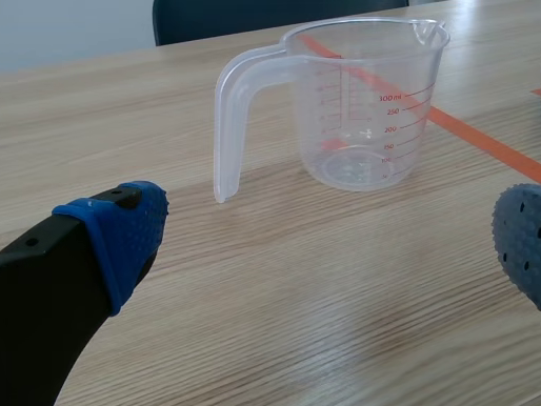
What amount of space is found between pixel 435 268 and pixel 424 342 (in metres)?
0.045

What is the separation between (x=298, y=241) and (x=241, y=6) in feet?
1.918

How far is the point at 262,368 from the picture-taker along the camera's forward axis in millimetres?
164

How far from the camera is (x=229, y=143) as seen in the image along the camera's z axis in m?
0.231

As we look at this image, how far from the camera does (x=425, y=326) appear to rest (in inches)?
6.76

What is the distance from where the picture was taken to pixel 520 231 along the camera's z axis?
93mm

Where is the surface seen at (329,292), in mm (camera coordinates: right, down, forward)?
(28, 42, 193)

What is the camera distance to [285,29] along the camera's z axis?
0.625m

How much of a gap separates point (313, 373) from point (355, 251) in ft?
0.241

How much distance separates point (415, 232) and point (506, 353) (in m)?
0.079

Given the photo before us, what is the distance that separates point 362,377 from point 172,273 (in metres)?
0.107

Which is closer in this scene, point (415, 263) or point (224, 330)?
point (224, 330)

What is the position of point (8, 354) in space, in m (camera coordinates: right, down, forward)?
(-0.041, 0.024, 0.066)

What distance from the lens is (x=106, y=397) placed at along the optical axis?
0.160 meters

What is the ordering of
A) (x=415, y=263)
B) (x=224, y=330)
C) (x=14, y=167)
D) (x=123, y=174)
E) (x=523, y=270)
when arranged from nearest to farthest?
(x=523, y=270) < (x=224, y=330) < (x=415, y=263) < (x=123, y=174) < (x=14, y=167)

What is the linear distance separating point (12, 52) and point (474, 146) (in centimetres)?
162.7

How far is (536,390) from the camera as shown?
144mm

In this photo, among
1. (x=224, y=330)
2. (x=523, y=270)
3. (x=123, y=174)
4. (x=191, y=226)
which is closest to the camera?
(x=523, y=270)

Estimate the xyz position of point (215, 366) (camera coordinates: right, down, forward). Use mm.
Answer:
(-22, 66, 167)

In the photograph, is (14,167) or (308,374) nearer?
(308,374)

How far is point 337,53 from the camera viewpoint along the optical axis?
9.97 inches

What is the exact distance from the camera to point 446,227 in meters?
0.222

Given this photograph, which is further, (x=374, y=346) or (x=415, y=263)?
(x=415, y=263)
